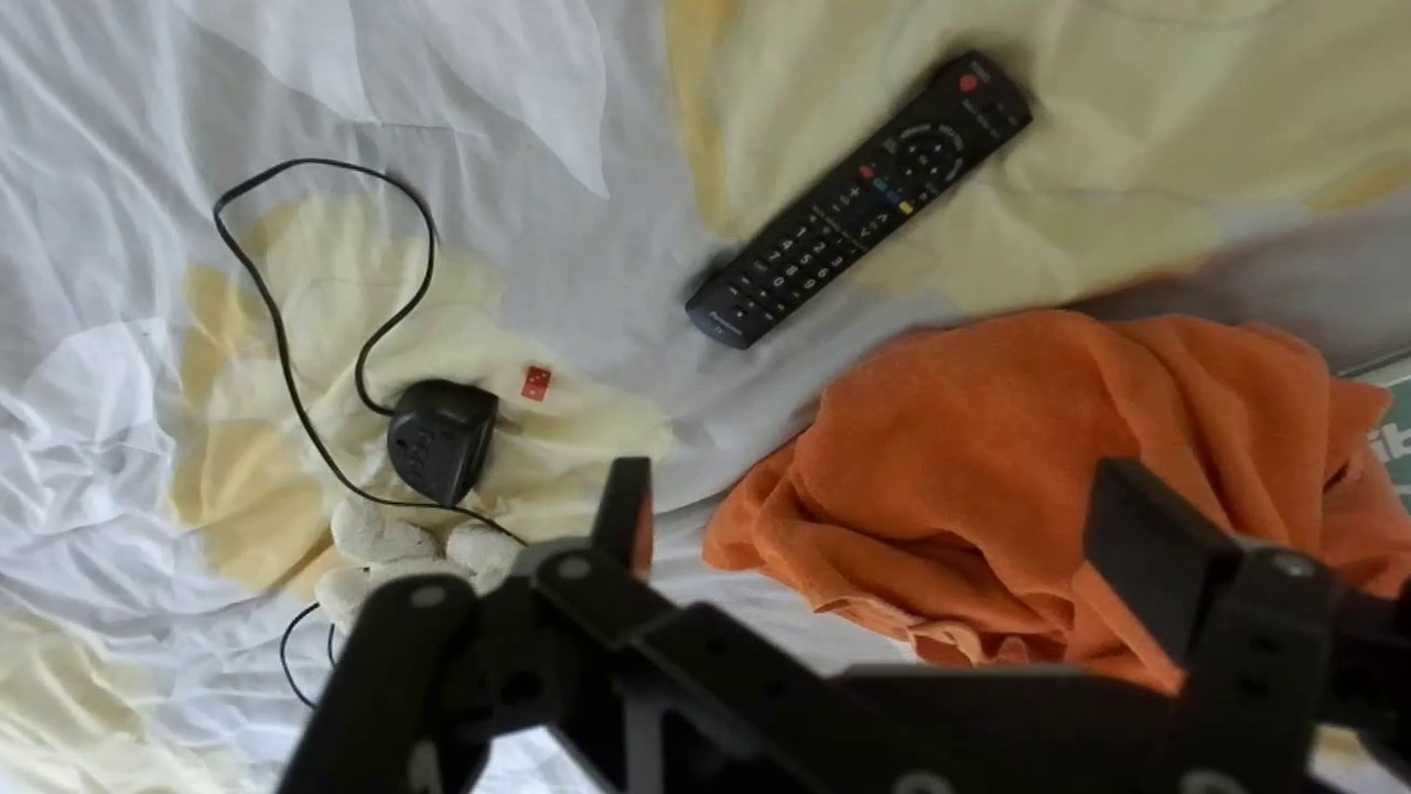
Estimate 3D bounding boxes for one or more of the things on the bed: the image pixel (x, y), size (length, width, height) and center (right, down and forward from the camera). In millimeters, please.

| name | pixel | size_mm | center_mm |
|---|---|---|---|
| black remote control | [970, 109] | [204, 48, 19] | [74, -97, 437] |
| black power adapter | [440, 431] | [86, 71, 24] | [-187, 28, 574] |

